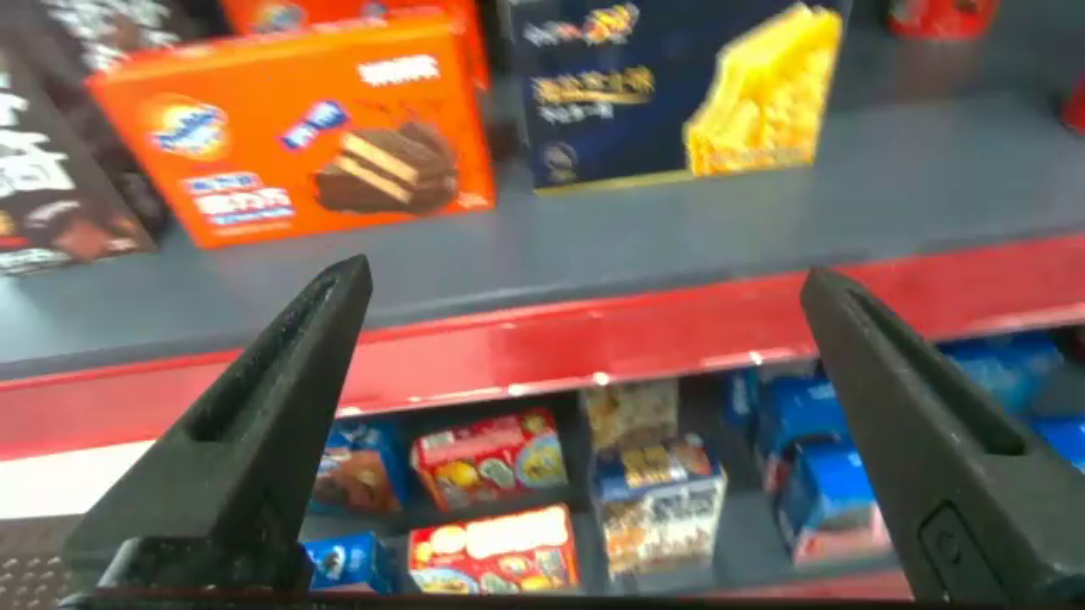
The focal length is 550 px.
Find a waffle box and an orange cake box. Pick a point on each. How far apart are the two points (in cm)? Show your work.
Waffle box: pixel (675, 85), depth ≈ 28.3 cm
Orange cake box: pixel (302, 133), depth ≈ 27.5 cm
Difference across the image ≈ 19.0 cm
Depth difference = 28.3 - 27.5 = 0.8 cm
Straight-line distance = √(difference across the image² + depth difference²) = √(19.0² + 0.8²) = 19.0 cm
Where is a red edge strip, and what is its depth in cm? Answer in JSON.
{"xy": [992, 288], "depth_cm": 26.0}
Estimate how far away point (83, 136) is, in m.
0.283
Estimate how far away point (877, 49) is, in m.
0.415
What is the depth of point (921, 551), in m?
0.084
